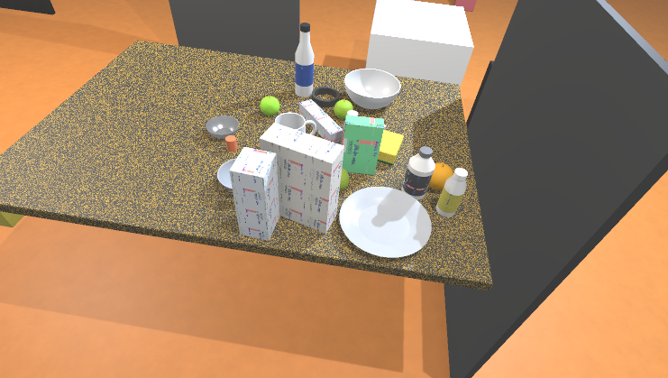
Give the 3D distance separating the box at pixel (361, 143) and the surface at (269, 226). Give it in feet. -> I get 1.1 ft.
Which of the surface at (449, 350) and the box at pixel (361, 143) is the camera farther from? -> The farther one is the surface at (449, 350).
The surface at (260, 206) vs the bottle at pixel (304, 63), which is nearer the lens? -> It's the surface at (260, 206).
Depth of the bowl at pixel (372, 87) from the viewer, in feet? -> The depth is 4.4 ft.
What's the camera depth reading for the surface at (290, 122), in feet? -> Maybe 3.6 ft.
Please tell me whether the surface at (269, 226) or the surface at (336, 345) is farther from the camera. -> It's the surface at (336, 345).
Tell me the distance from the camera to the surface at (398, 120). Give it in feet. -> The depth is 4.1 ft.
